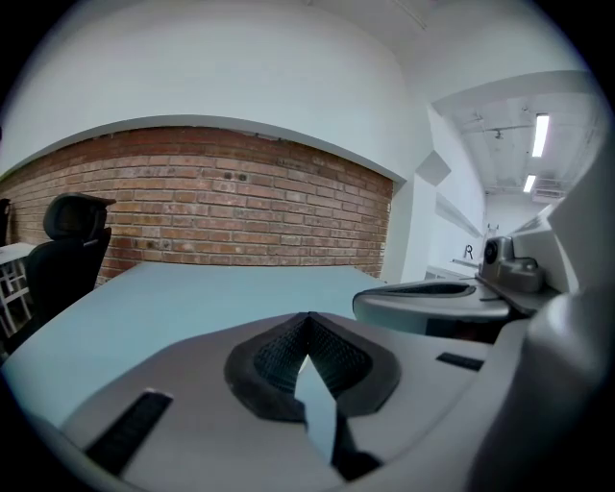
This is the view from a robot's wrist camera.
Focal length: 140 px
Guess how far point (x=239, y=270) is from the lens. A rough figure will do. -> approximately 62 cm
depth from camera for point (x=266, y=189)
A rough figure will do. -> approximately 67 cm
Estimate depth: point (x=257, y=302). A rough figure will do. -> approximately 40 cm
